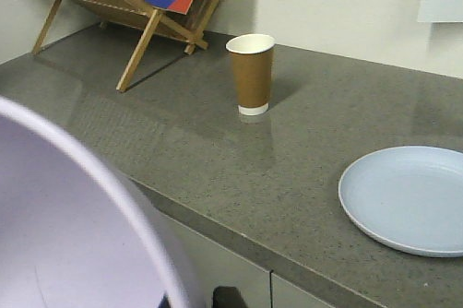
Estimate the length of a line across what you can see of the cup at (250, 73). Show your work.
Real span ≈ 15.0 cm
Edges: (250, 34), (250, 114)
Span in the image = 114 - 34 = 80 px
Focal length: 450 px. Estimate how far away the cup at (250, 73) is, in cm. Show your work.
Distance from the camera = focal length * real span / span in the image = 450 * 15.0 / 80 = 84.4 cm
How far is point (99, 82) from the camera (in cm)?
112.1
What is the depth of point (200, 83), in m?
1.05
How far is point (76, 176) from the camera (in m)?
0.14
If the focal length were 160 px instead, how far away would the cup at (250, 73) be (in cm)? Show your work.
Distance from the camera = focal length * real span / span in the image = 160 * 15.0 / 80 = 30.0 cm
